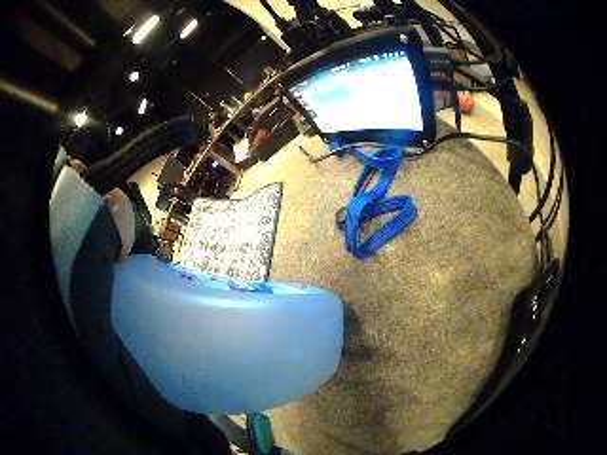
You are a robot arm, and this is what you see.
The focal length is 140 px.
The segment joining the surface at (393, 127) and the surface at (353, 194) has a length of 7.1 centimetres.
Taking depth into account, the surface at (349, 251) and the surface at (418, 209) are 5.9 centimetres apart.
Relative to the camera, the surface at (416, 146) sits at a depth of 10.1 centimetres.
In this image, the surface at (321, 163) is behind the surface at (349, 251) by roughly 7.3 centimetres.
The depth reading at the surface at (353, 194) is 11.9 centimetres.
